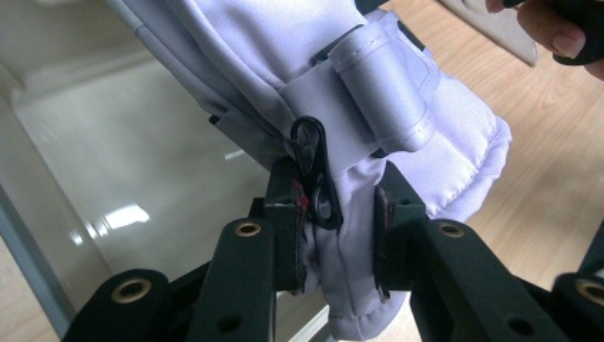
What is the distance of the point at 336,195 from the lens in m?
0.087

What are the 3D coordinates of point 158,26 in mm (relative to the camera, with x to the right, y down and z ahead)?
(-39, -40, 85)

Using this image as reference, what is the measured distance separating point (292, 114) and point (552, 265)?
0.329 meters

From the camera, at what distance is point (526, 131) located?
0.363 m

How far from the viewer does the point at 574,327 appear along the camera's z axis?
54mm

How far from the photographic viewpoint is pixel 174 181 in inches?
9.02

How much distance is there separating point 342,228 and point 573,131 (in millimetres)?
454

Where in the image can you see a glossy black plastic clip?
[314,171]

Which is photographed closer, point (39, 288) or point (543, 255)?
point (39, 288)

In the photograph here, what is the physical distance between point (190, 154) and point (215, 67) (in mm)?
163

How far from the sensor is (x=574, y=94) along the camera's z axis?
16.81 inches

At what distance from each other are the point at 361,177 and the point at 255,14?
2.06 inches

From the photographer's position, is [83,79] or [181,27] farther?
[83,79]

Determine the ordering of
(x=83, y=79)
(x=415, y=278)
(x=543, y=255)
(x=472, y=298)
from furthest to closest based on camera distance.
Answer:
(x=543, y=255) → (x=83, y=79) → (x=415, y=278) → (x=472, y=298)

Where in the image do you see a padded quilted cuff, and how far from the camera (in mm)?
(457, 143), 111 mm

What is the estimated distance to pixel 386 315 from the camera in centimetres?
9.5

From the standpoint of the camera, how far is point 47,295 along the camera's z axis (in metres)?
0.171

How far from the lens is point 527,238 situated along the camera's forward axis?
0.293 meters

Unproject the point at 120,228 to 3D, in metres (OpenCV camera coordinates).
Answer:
(-0.121, 0.039, 0.206)
